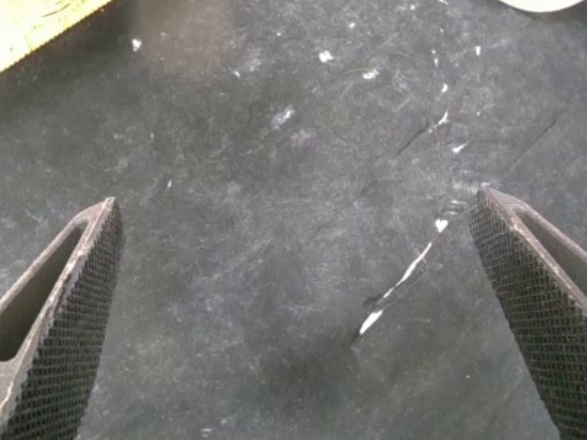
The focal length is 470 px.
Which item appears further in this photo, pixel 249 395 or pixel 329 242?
pixel 329 242

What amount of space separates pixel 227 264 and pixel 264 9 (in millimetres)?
148

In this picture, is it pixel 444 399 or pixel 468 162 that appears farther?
pixel 468 162

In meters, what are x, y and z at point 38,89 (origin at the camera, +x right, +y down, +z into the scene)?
(-0.133, -0.068, 0.235)

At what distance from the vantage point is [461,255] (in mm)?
286

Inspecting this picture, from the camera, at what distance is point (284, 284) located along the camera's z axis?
0.845 feet

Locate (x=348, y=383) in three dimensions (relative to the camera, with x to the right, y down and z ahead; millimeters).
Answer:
(30, 90, 260)

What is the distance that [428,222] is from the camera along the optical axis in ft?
0.93

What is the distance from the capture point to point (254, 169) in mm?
261

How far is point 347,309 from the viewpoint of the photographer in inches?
10.43

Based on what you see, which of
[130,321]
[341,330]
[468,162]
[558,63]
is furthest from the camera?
[558,63]

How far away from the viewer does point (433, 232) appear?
28.3 cm

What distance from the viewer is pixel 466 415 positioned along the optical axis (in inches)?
10.81

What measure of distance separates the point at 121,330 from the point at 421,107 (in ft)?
0.70

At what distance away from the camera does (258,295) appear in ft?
0.83

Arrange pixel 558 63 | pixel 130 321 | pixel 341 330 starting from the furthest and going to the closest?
pixel 558 63 → pixel 341 330 → pixel 130 321

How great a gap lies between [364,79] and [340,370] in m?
0.17

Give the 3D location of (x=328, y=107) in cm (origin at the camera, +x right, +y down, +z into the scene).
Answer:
(2.0, -6.5, 27.6)

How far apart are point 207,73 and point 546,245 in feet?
0.67

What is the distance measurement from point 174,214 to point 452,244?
163mm

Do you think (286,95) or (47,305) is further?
(286,95)

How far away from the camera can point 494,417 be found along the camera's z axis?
10.99 inches

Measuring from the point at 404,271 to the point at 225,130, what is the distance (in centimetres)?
13.0
